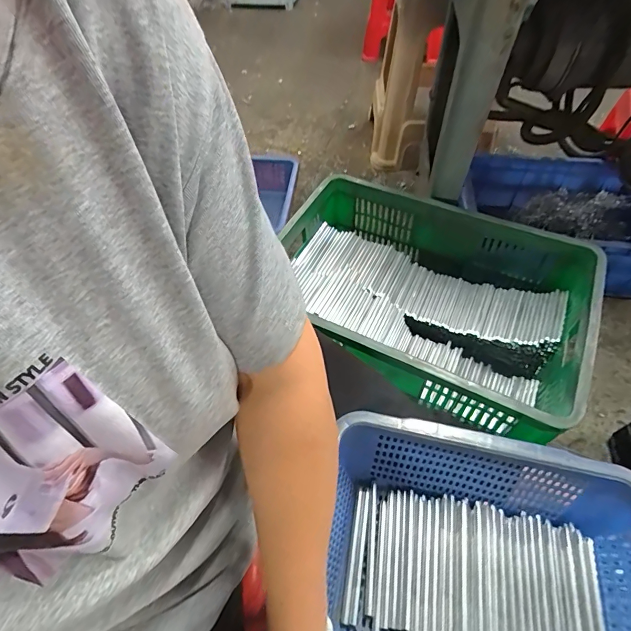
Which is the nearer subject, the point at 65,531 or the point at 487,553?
the point at 65,531

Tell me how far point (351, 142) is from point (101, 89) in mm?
1564

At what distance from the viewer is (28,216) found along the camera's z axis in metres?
0.135

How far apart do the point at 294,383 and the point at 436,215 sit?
783 millimetres

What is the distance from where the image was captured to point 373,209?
3.283 ft

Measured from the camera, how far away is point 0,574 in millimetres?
180

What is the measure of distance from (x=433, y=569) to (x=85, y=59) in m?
0.555

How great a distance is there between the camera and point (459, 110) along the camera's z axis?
35.47 inches

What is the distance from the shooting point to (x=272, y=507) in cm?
28.8

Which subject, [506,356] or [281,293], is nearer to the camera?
[281,293]

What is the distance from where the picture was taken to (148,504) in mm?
249

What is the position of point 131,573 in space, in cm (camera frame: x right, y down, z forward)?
(-10.1, 14.1, 22.0)

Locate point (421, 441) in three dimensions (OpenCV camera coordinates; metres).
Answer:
(0.122, 0.146, 0.463)

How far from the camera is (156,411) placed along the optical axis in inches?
7.46

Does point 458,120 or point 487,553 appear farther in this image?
point 458,120

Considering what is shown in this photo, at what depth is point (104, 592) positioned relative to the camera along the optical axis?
8.17 inches

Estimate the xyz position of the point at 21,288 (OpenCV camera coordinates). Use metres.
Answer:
(-0.102, -0.009, 0.140)

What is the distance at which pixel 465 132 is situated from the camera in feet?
3.072

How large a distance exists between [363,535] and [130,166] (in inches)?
19.82

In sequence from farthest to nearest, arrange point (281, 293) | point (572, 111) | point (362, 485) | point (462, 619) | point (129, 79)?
point (572, 111) > point (362, 485) > point (462, 619) > point (281, 293) > point (129, 79)

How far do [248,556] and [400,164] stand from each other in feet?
4.526

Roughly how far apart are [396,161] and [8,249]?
4.858 feet

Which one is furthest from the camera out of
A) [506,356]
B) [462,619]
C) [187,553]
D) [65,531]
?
[506,356]
